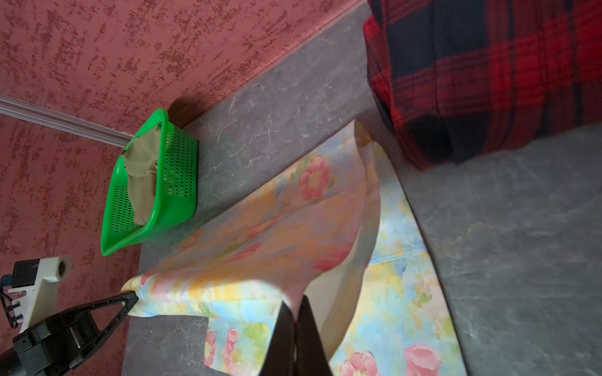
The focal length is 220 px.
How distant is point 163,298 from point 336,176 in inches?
9.57

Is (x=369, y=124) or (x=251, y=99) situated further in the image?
(x=251, y=99)

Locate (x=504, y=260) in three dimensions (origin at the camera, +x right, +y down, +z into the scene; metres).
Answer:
(0.159, 0.053, 0.182)

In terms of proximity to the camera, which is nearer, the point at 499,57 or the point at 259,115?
the point at 499,57

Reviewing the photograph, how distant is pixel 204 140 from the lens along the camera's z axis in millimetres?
529

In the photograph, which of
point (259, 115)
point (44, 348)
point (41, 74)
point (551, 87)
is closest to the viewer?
point (551, 87)

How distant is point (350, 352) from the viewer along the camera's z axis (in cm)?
23.2

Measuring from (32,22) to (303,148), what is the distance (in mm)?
481

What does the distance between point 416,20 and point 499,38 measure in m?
0.053

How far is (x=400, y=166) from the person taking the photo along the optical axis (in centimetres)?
24.1

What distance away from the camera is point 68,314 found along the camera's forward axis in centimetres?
27.2

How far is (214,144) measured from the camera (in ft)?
1.618

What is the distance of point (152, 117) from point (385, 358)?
593 millimetres

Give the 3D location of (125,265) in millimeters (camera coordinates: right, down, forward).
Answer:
(-545, 223, 668)

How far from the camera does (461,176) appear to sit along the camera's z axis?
8.16 inches

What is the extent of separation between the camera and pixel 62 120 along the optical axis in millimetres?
582

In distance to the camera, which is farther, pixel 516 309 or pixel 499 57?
pixel 516 309

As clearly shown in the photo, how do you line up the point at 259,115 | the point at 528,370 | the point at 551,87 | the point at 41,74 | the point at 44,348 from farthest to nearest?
the point at 41,74, the point at 259,115, the point at 44,348, the point at 528,370, the point at 551,87

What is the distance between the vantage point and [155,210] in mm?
392

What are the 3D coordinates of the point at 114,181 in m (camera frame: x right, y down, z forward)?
(-0.558, -0.019, 0.639)

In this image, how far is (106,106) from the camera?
55.5 centimetres

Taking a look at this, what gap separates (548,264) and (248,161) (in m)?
0.376

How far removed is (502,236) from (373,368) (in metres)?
0.158
